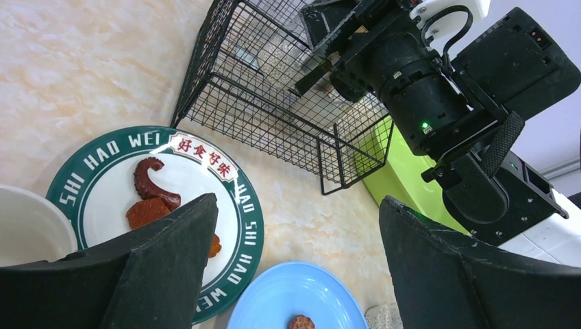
Question: what sideways move puts the gripper in line with the white bowl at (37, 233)?
Answer: 16.5 centimetres left

Question: lateral offset of the green-rimmed plate at (91, 191) from the gripper fingers?
Answer: 18.0 centimetres left

Question: How far would the fingers have to move in a straight line to touch the blue plate at (295, 289)?
Answer: ~23.0 centimetres

